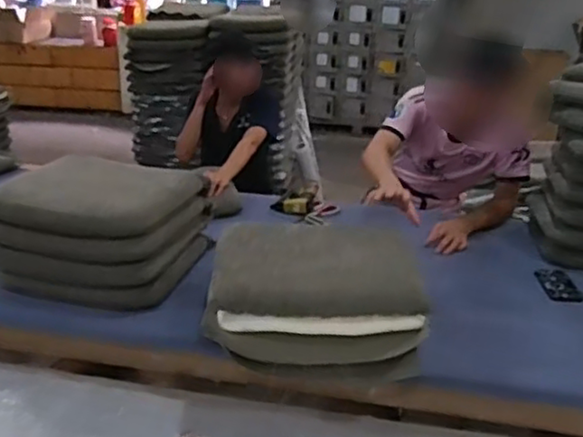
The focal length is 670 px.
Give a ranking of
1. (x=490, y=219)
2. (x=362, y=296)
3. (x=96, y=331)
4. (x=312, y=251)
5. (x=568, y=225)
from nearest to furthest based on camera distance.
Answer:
(x=362, y=296)
(x=312, y=251)
(x=96, y=331)
(x=568, y=225)
(x=490, y=219)

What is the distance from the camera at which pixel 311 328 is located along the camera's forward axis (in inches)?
50.85

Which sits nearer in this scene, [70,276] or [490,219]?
[70,276]

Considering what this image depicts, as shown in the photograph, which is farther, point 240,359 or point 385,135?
point 385,135

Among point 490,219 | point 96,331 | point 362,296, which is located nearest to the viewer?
point 362,296

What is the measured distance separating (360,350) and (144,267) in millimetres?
587

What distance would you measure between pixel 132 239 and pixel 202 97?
1094mm

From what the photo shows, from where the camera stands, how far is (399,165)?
228.2 centimetres

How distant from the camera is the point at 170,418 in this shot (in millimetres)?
1410

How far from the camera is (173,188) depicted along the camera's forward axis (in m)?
1.64

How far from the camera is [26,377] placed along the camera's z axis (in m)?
1.56

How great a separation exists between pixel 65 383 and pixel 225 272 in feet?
1.70

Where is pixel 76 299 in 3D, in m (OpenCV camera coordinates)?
(-0.532, 0.200, 1.636)

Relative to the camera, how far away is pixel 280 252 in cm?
145.5

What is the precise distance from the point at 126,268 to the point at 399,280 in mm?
662

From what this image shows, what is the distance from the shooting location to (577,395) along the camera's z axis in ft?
4.91

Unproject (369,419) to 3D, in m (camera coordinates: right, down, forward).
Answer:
(0.174, 0.452, 1.504)

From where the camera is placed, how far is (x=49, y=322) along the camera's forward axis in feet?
5.44

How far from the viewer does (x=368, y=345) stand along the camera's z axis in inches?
51.20

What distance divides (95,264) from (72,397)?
317mm

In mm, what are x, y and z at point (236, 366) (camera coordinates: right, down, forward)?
(-116, 310, 1395)

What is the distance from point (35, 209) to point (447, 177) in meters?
1.33

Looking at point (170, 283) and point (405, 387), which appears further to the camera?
point (170, 283)
